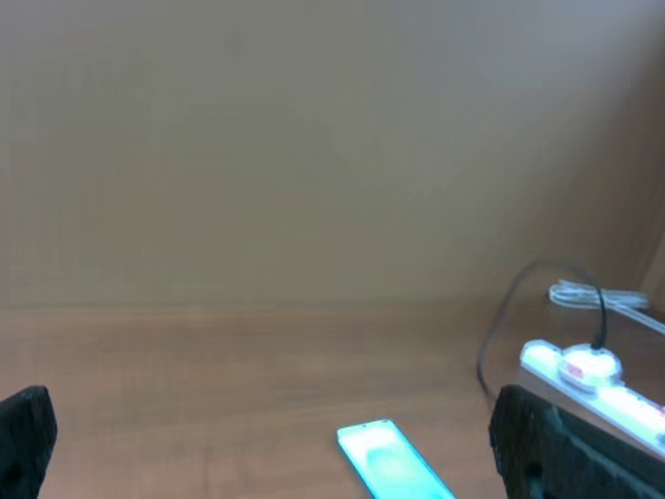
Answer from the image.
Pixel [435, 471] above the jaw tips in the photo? no
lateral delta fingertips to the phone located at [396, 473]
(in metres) right by 0.111 metres
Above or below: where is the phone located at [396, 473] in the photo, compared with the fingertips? below
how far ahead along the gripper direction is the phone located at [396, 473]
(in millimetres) ~209 millimetres
